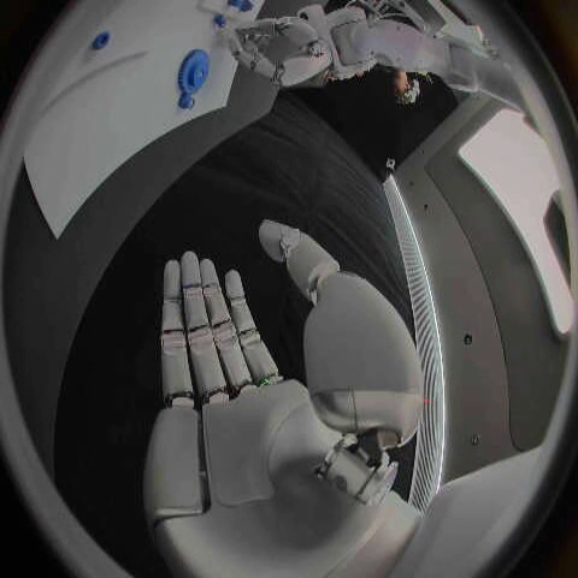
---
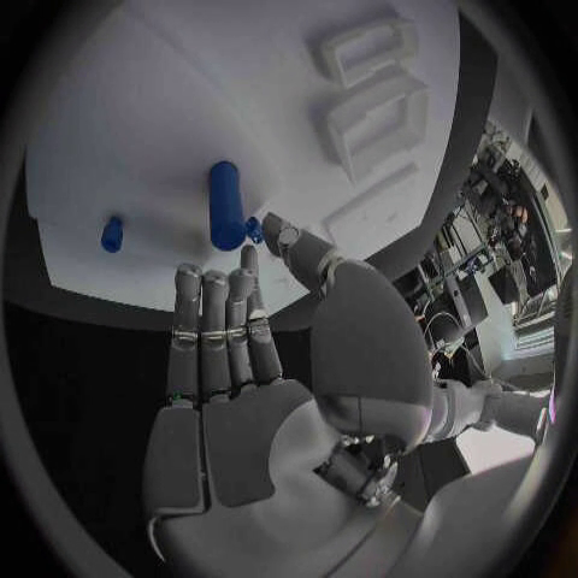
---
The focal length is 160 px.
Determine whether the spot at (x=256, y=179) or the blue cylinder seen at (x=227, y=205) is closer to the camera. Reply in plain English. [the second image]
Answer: Comparing how far the spot at (x=256, y=179) and the blue cylinder seen at (x=227, y=205) are from the camera, the nearer is the blue cylinder seen at (x=227, y=205).
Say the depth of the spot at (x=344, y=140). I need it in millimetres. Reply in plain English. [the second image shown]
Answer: The spot at (x=344, y=140) has a depth from the camera of 70 millimeters.
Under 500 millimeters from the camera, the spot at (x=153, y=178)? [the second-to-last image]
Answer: yes
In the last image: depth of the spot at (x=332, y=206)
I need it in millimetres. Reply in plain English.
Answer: In camera coordinates, the spot at (x=332, y=206) has a depth of 143 millimeters.
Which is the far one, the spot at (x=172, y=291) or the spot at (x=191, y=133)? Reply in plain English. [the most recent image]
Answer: Of the spot at (x=172, y=291) and the spot at (x=191, y=133), the one farther from the camera is the spot at (x=172, y=291).
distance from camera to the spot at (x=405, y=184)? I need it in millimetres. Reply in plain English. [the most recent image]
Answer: The spot at (x=405, y=184) appears at a camera distance of 123 millimeters.
